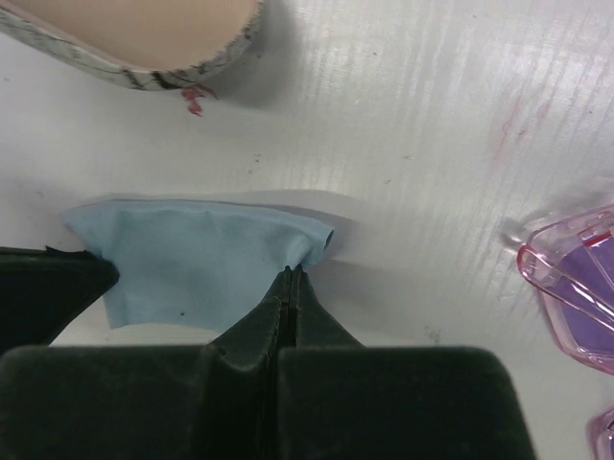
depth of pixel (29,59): 0.164 m
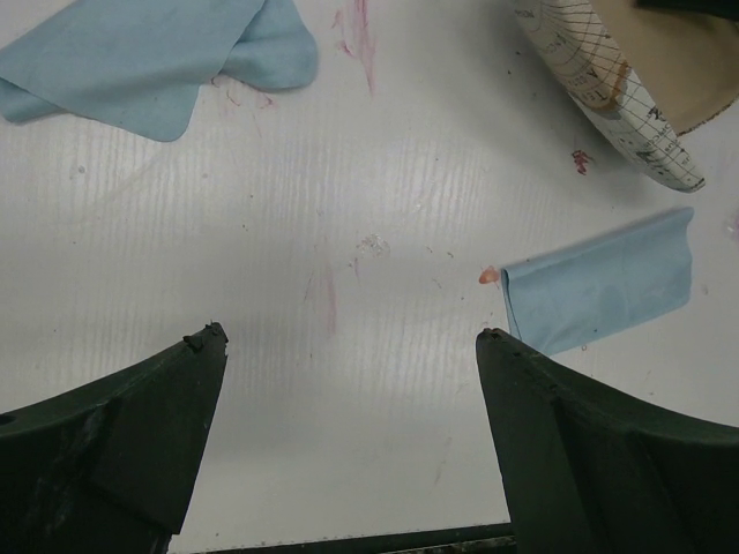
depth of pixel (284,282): 0.232 m
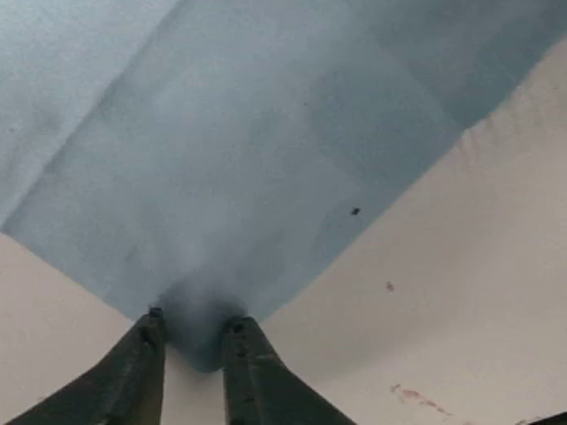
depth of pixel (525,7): 0.130 m
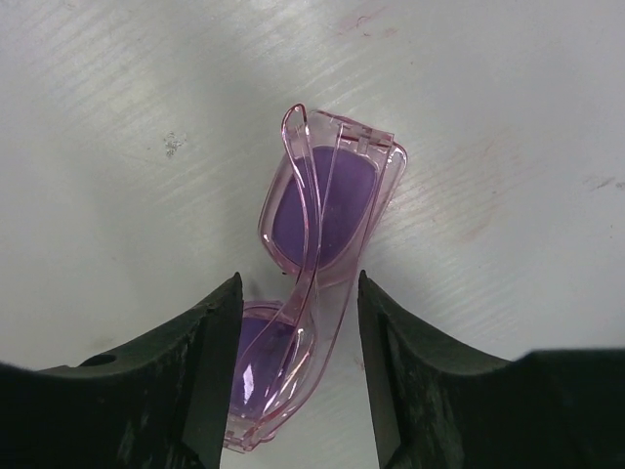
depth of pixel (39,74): 0.140 m
